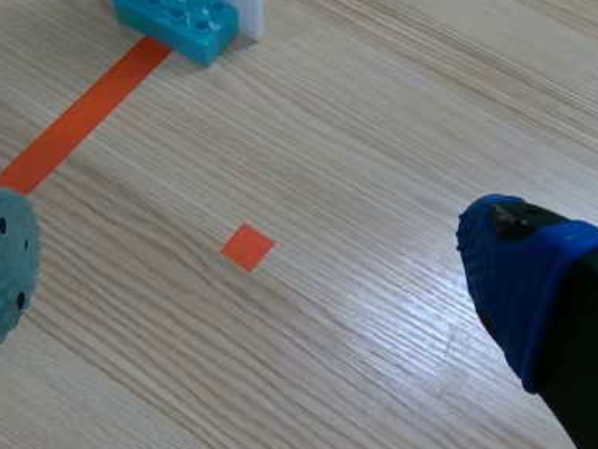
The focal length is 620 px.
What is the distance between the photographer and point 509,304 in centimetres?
10.3

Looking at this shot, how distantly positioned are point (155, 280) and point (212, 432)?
0.076m

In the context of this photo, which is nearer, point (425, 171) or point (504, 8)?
point (425, 171)

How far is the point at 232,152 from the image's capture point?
13.01 inches

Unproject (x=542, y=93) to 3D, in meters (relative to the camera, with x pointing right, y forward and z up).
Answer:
(0.149, 0.369, 0.080)

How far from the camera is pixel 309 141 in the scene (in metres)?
0.338

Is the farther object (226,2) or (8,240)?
(226,2)

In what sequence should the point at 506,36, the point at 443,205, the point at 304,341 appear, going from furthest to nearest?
1. the point at 506,36
2. the point at 443,205
3. the point at 304,341

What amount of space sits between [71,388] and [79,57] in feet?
0.610

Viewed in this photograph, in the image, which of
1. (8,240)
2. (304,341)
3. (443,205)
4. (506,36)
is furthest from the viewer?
(506,36)

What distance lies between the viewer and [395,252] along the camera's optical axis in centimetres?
31.5

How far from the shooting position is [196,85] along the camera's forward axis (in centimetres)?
34.7

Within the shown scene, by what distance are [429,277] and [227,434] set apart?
0.123m

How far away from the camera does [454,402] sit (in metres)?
0.285

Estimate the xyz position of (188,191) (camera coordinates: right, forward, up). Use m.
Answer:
(-0.057, 0.318, 0.017)

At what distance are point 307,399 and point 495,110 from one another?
0.201 m

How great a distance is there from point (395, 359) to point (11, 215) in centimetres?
21.9

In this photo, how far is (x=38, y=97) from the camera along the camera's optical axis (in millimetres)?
333

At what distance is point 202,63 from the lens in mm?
350

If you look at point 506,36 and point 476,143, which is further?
point 506,36

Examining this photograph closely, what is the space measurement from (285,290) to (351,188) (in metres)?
0.068

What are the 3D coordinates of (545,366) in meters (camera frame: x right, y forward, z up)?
(0.040, 0.100, -0.023)

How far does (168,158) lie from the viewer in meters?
0.325
